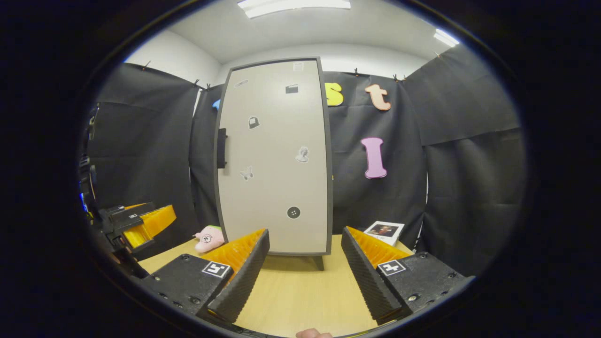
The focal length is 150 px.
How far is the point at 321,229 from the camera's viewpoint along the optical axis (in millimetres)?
449

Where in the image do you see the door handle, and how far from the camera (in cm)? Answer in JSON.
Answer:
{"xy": [222, 148], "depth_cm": 45.6}

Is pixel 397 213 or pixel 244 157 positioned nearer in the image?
pixel 244 157

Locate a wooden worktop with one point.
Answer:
[301,295]

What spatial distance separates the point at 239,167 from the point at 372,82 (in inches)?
42.87

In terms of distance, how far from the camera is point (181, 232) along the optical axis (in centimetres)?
79.0

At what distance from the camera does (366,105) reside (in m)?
0.840

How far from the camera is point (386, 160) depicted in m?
0.844

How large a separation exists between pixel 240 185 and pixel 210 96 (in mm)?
1124

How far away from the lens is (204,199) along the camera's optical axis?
3.329ft

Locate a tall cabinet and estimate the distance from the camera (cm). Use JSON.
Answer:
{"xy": [275, 159], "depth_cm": 46.1}

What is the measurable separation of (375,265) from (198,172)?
49.98 inches

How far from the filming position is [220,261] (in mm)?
74

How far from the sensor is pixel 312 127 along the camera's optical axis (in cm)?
45.0

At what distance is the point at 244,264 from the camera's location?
0.078m

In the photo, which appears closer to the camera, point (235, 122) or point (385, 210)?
point (235, 122)

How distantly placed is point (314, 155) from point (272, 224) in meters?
0.284

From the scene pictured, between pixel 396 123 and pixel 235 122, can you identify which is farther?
pixel 396 123

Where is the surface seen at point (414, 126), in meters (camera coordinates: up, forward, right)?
(0.363, 0.792, 0.792)

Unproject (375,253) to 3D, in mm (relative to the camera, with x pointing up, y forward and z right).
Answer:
(-67, 86, 54)
